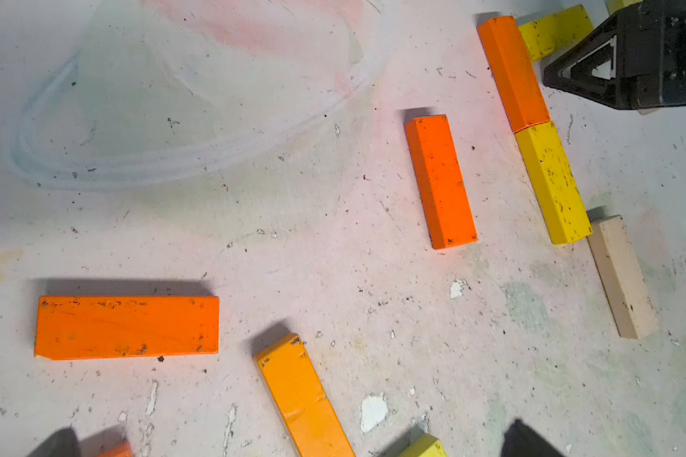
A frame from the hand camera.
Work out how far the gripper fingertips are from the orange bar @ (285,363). 15.4cm
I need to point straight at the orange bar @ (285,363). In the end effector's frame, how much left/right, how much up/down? left by 0.3cm, down by 10.5cm
